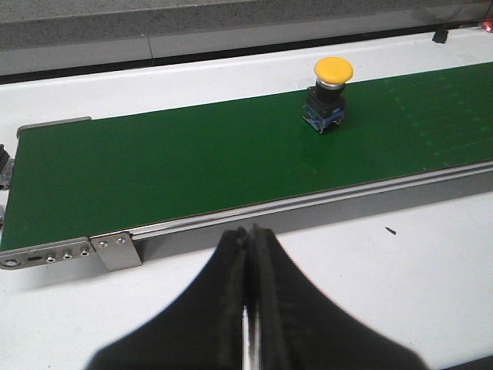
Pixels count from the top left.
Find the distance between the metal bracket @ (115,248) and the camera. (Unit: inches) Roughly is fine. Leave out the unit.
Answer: 14
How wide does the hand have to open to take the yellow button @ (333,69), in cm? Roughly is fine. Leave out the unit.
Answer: 3
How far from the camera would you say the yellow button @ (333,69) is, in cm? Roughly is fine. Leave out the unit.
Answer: 36
